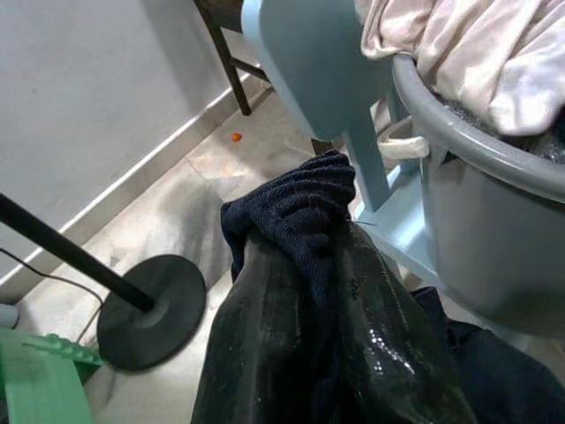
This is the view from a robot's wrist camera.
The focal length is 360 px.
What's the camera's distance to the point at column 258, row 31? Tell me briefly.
Looking through the camera, the point at column 258, row 31 is about 32.1 cm away.
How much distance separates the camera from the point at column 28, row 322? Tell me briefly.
The point at column 28, row 322 has a depth from the camera of 102.9 cm.
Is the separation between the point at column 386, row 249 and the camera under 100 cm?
yes
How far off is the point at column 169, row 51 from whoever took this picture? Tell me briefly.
The point at column 169, row 51 appears at a camera distance of 109.7 cm.
